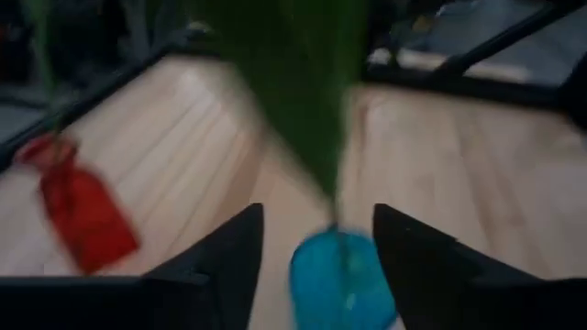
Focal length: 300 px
Q: Tell the distance of the fingers tips to the red vase. A rough figure will do.
A: 208 millimetres
